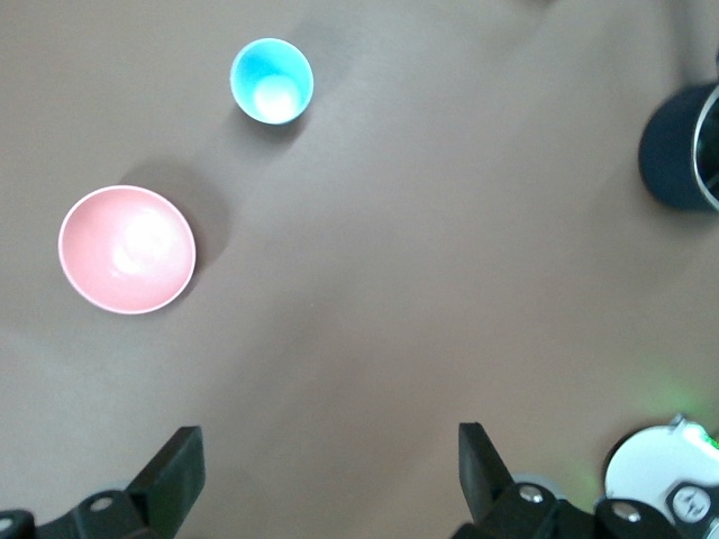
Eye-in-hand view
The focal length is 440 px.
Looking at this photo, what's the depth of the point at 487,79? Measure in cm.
Approximately 51 centimeters.
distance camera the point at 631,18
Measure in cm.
Approximately 52 centimeters.
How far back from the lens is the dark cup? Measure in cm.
Approximately 49 centimeters.
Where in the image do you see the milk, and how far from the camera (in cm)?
I can't find the milk in this picture.
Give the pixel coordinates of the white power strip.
This photo doesn't show any white power strip.
